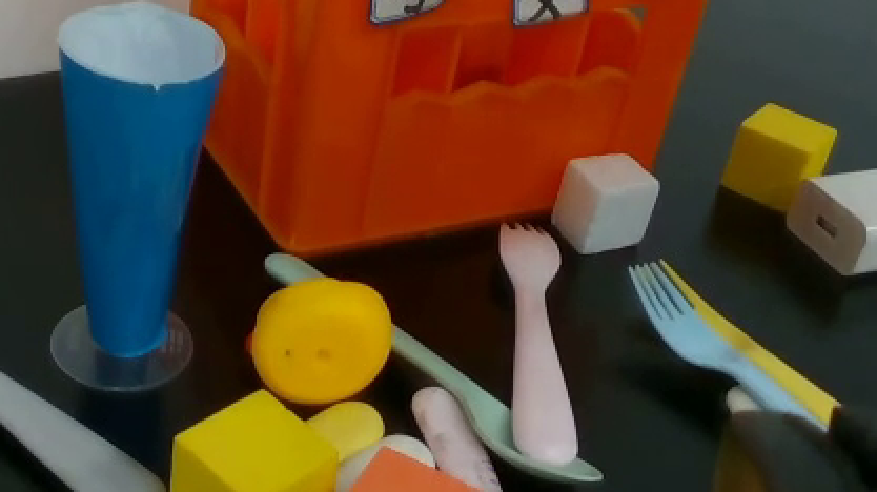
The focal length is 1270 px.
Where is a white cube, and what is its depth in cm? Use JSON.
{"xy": [606, 200], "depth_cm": 55.2}
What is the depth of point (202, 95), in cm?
40.8
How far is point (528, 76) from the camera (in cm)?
55.0
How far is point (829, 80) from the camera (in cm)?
76.6
